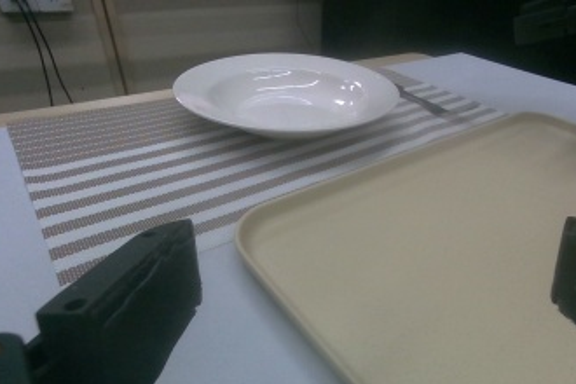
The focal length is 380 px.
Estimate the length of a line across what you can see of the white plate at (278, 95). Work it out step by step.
True size ≈ 20.4 cm
Opposite edges: (175, 96), (397, 96)
Size in the image = 397 − 175 = 222 px
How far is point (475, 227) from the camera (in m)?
0.258
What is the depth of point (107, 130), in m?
0.339
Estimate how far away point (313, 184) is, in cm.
29.2
